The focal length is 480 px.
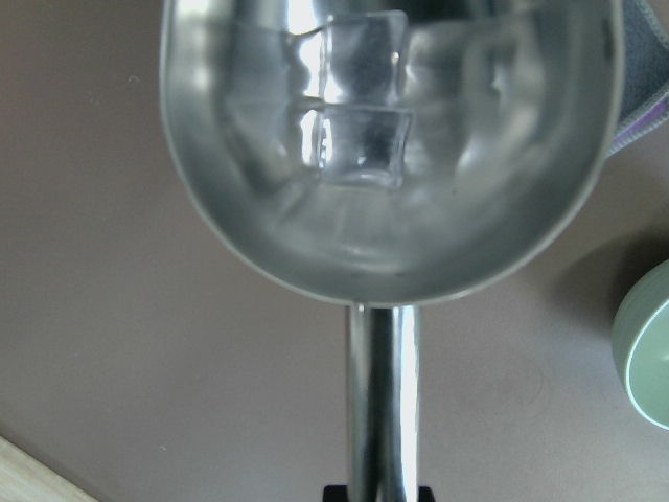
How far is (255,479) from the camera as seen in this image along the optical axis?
1.363 ft

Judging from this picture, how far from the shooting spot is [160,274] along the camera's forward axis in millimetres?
331

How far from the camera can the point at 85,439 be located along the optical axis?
15.54 inches

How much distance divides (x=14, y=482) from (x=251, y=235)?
0.408 metres

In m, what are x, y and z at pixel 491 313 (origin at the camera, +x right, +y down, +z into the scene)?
(0.112, 0.046, 0.347)

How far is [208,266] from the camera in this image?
328 millimetres

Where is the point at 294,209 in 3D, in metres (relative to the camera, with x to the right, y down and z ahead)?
(-0.011, -0.011, 0.129)

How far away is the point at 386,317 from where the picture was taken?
0.103 meters

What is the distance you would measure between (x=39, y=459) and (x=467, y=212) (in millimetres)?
436

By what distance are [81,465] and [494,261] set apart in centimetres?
42.0

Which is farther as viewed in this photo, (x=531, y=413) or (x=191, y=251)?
(x=531, y=413)

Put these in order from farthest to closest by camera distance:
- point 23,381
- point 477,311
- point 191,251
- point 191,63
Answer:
1. point 23,381
2. point 477,311
3. point 191,251
4. point 191,63

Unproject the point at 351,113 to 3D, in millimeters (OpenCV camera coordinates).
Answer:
(4, -36, 128)

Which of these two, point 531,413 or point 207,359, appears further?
point 531,413

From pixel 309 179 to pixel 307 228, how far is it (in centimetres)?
1.4

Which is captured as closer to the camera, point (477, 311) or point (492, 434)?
point (477, 311)

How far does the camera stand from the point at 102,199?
30.8cm

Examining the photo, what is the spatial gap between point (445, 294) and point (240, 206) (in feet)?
0.189

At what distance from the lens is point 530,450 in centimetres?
40.5

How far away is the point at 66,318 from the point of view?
345mm

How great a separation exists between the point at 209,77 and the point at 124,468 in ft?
1.284

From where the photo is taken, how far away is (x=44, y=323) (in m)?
0.347

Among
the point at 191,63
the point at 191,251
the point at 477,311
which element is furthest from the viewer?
the point at 477,311
